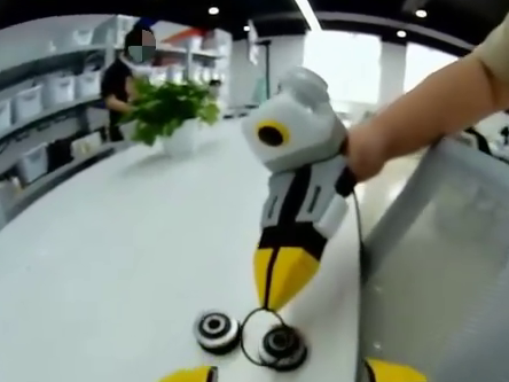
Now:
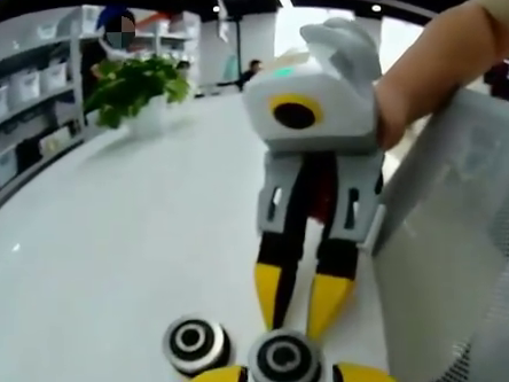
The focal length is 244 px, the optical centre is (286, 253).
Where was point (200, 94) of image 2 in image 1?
[228, 115]
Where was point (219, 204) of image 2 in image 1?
[243, 227]
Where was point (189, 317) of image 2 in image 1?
[213, 311]
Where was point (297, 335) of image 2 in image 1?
[292, 327]
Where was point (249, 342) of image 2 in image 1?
[258, 331]
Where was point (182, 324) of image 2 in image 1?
[208, 315]
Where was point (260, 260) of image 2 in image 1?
moved
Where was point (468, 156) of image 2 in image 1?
[447, 194]
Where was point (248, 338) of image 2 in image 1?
[257, 329]
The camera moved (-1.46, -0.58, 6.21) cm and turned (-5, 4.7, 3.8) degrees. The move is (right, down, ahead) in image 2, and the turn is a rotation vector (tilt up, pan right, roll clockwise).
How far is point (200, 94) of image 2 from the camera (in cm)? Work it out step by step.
Match in image 1: (228, 115)
Lens distortion: too large to triangulate
Depth ≈ 147.5 cm
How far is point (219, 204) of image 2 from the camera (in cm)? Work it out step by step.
Match in image 1: (243, 227)
Lens distortion: small
Without the rotation = (243, 227) rotated by (5, -4.7, -3.8) degrees = (219, 208)
Parallax in y = 208 - 204 = 4 px, too small to triangulate
Depth ≈ 29.4 cm
